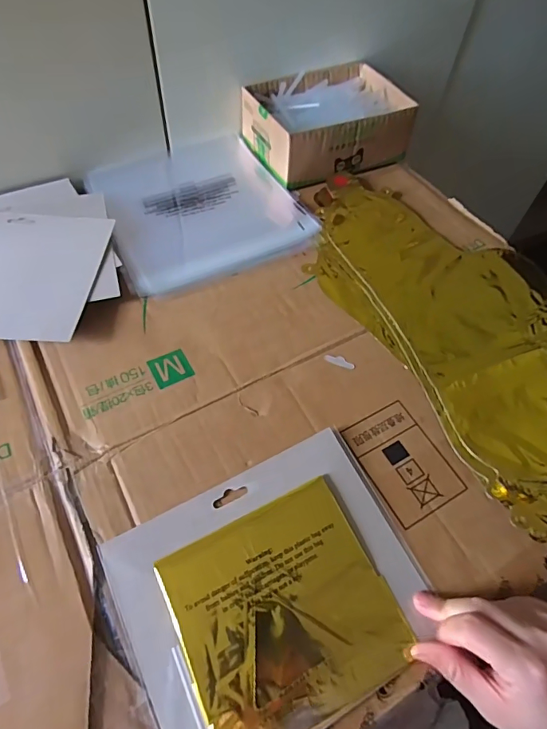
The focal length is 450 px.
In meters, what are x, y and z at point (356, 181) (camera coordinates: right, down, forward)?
(0.104, -0.228, 0.555)

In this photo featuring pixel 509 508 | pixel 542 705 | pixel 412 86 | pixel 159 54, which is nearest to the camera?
pixel 542 705

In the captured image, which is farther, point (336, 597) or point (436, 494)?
point (436, 494)

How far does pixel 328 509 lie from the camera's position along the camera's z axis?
1.096ft

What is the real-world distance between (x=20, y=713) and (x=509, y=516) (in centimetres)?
35.8

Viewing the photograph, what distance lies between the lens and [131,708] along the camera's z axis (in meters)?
0.275

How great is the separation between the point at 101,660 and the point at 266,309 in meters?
0.309

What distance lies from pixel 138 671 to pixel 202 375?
0.219 metres

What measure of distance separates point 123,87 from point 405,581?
75.4 cm

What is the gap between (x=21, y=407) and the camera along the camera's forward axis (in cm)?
37.8

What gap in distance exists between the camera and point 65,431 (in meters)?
0.364

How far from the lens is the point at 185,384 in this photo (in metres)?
0.393

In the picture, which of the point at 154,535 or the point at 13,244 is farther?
the point at 13,244

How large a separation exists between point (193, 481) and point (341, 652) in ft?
0.509

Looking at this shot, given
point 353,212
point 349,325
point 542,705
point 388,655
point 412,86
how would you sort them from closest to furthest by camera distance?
point 542,705
point 388,655
point 349,325
point 353,212
point 412,86

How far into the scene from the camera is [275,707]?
274 millimetres

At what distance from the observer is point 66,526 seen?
326mm

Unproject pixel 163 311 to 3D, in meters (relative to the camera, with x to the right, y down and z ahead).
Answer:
(-0.108, -0.052, 0.440)

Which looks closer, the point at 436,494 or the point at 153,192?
the point at 436,494

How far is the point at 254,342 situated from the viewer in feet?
1.379

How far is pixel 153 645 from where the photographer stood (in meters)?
0.287

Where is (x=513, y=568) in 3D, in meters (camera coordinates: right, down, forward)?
(0.178, 0.151, 0.330)

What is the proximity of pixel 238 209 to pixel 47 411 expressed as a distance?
1.010 ft
